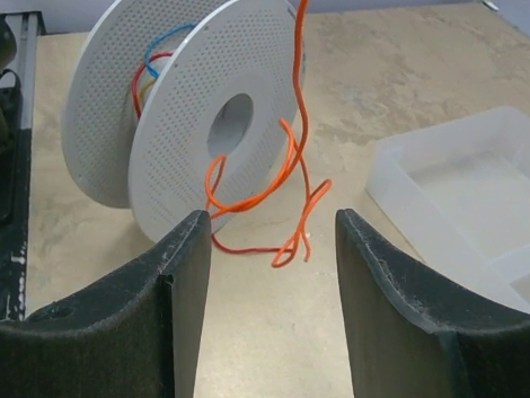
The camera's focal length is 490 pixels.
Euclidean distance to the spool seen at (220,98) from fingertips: 19.5 centimetres
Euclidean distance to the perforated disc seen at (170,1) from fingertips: 24.4 centimetres
